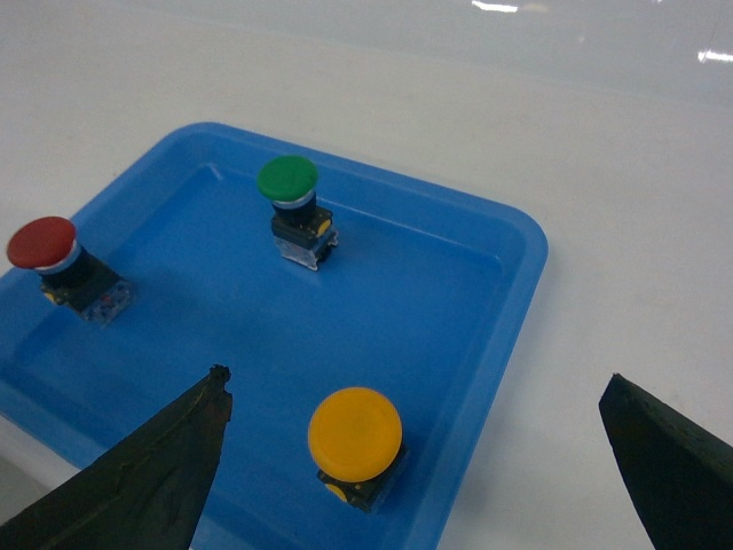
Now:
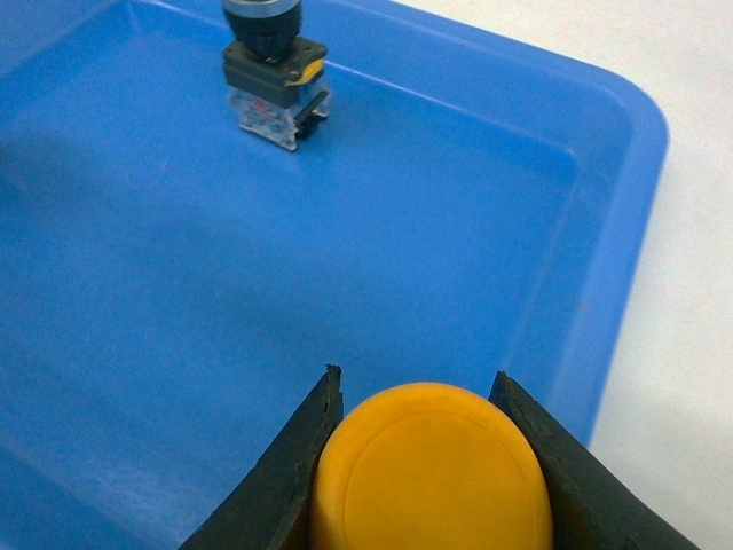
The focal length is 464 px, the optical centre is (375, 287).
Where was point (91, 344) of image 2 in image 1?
hidden
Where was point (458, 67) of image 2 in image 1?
[420, 206]
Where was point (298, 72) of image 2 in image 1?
[315, 231]
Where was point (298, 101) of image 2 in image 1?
[317, 243]
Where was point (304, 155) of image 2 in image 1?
[323, 272]
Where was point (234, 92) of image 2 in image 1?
[277, 239]
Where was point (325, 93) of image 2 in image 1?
[334, 233]
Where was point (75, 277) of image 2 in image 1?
[191, 361]
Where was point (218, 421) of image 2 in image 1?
[279, 442]
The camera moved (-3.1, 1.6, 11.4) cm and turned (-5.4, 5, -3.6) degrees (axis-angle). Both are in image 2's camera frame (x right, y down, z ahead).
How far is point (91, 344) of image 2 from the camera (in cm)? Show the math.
Match in image 1: hidden, so can't triangulate
Depth ~ 16.3 cm
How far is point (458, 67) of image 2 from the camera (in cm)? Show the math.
Match in image 1: (420, 206)
Lens distortion: small
With the camera's turn undone = (420, 206) rotated by (5.4, -5, 3.6) degrees = (386, 162)
Disparity in y = 162 - 67 = 95 px
Pixels from centre = 162 - 287 = -125 px
Depth = (focal length * move down - pixels from centre * move ahead) / disparity = (464 * 1.6 - (-125) * 11.4) / 95 = (742.4 - (-1425)) / 95 = 2167.4 / 95 = 22.8 cm
